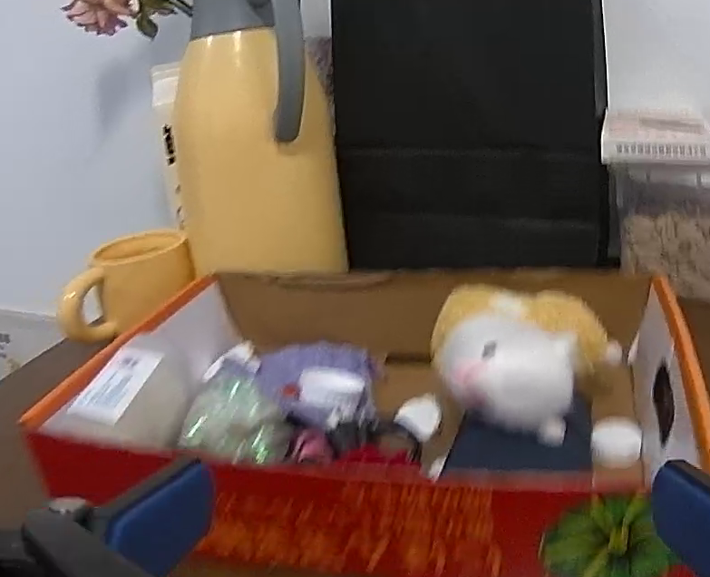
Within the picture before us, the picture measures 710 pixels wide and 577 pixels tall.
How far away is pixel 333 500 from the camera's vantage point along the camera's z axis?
25.9 centimetres

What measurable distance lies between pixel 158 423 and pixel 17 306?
995 millimetres

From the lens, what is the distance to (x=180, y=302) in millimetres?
463

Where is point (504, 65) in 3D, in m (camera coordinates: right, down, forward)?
(0.126, -0.194, 0.552)

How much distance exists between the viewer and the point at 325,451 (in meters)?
0.361

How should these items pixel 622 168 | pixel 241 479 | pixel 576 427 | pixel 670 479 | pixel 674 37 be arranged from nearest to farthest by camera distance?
pixel 670 479
pixel 241 479
pixel 576 427
pixel 622 168
pixel 674 37

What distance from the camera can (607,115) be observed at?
57.7 centimetres

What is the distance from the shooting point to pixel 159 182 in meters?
0.908

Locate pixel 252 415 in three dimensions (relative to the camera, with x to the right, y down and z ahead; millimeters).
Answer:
(-54, 65, 344)

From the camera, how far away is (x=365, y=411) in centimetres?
41.3

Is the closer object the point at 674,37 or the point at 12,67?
the point at 674,37

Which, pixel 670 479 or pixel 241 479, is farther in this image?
pixel 241 479

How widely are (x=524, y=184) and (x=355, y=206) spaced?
0.556ft

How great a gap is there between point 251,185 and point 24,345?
2.879 ft

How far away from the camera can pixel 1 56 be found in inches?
38.32

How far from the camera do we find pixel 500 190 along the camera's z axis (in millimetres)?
589

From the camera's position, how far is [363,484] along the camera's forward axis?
0.828 feet

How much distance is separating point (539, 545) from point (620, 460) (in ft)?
0.381

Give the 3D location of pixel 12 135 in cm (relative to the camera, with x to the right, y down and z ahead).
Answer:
(-58.6, -25.7, 101.9)

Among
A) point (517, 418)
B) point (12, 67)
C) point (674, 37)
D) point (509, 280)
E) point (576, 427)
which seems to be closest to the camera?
point (517, 418)

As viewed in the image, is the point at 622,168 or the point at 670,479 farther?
the point at 622,168

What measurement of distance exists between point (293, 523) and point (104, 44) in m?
0.817

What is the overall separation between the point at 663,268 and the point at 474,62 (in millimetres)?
244
